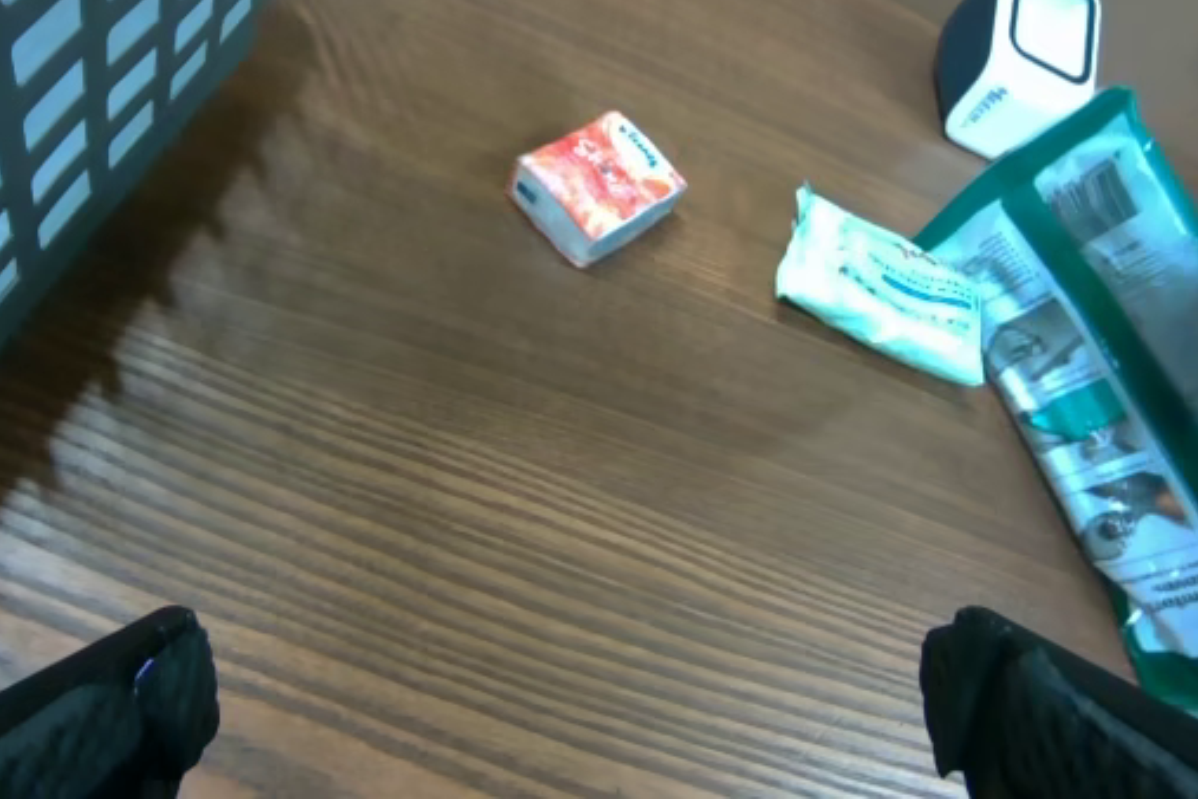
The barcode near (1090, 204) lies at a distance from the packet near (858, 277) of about 4.2 inches.
